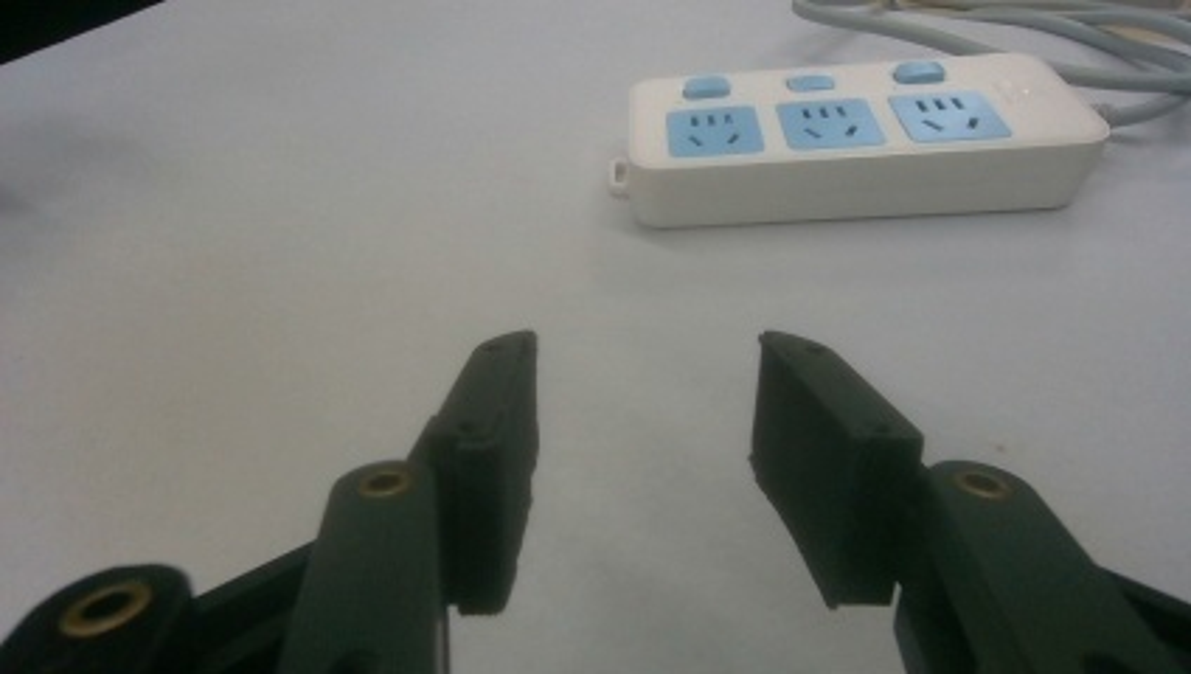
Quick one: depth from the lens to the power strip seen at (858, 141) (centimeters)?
The depth is 21.5 cm.
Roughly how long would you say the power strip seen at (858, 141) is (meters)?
Maybe 0.163 m.
